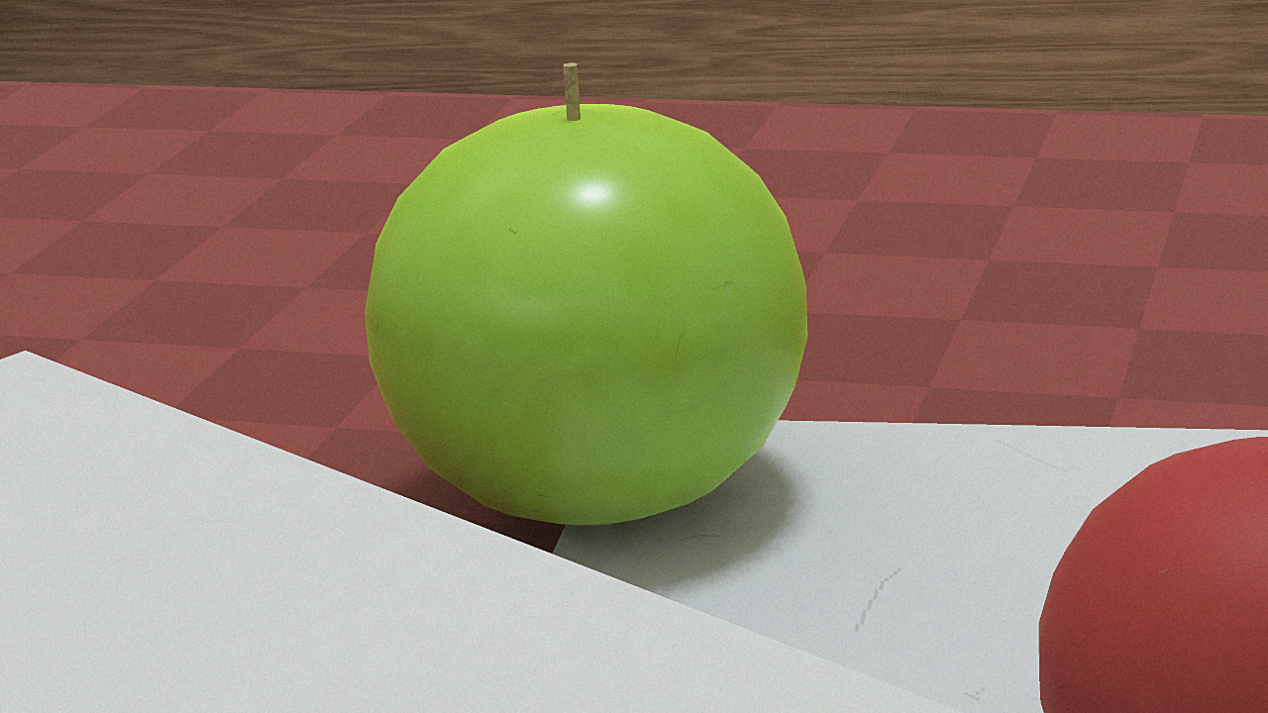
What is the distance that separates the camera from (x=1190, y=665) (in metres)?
0.354

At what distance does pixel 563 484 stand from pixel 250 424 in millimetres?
114

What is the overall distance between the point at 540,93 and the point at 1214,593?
2.882 m

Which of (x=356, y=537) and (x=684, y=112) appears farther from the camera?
(x=684, y=112)

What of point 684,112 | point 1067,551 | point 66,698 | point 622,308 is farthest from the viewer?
point 684,112

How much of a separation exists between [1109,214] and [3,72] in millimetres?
2794

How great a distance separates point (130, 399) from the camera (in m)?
0.438

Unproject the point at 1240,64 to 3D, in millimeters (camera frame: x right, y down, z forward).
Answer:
(692, -332, 3081)

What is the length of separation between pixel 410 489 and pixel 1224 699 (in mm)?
219

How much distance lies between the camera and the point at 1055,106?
10.267 feet

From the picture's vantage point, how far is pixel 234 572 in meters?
0.376

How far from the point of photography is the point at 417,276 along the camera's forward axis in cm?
47.7

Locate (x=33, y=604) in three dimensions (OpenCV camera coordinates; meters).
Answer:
(-0.082, 0.034, 0.371)

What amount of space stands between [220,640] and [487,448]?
125 mm

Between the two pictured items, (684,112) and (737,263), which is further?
(684,112)

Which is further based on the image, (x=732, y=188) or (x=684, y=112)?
(x=684, y=112)

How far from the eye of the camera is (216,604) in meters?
0.367

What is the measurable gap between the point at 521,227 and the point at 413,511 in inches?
3.54

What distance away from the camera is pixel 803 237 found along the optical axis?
0.659 metres

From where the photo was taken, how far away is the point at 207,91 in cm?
81.0

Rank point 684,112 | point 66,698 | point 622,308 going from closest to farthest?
point 66,698, point 622,308, point 684,112

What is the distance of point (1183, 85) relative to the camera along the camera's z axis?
3.100 meters

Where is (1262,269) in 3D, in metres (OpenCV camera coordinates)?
(0.144, -0.020, 0.621)
